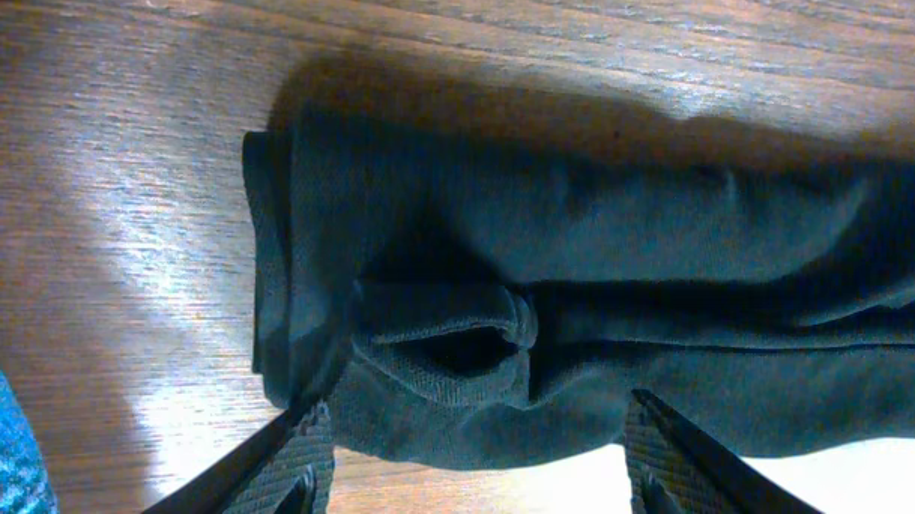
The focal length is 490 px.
gripper advance to level with the garment near (32, 483) (inches): 1.1
the garment near (32, 483) horizontal side vs hand: left
the dark fabric near (739, 290) camera distance (inches): 5.7
Hand cam up/down from the gripper axis for the garment near (32, 483): down
